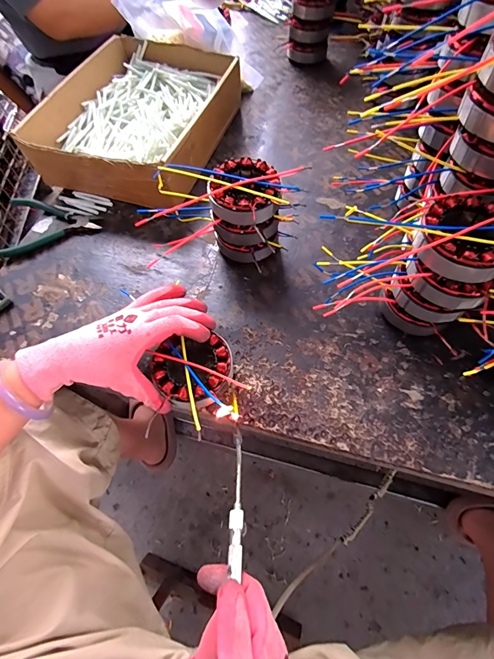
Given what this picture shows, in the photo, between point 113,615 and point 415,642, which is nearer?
point 113,615

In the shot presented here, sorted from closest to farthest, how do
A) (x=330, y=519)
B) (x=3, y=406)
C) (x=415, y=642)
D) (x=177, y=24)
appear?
(x=3, y=406) → (x=415, y=642) → (x=177, y=24) → (x=330, y=519)

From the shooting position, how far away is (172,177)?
1.570 ft

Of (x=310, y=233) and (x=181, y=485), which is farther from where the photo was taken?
(x=181, y=485)

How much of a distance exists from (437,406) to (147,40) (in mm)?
749

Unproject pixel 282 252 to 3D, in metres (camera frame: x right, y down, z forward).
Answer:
(0.052, -0.110, 0.481)

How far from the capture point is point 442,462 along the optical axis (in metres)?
0.352

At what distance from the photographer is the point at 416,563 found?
0.763 meters

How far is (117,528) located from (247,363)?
0.280 m

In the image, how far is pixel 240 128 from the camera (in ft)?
2.053

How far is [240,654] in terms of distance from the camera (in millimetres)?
243

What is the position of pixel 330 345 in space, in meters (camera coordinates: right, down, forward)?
(0.104, 0.018, 0.419)

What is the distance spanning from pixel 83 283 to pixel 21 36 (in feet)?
2.312

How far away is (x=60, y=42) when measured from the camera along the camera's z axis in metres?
0.720

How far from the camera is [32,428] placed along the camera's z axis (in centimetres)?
39.5

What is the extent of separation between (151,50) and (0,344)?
0.566 metres

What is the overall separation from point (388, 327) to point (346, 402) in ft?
0.375

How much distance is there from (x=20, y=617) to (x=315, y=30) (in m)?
0.983

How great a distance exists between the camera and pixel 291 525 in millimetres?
824

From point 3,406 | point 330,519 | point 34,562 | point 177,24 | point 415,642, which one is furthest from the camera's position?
point 330,519

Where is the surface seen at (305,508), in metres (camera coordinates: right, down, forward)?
(0.142, 0.420, 0.835)

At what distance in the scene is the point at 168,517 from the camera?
2.814ft

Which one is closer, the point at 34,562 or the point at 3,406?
the point at 3,406
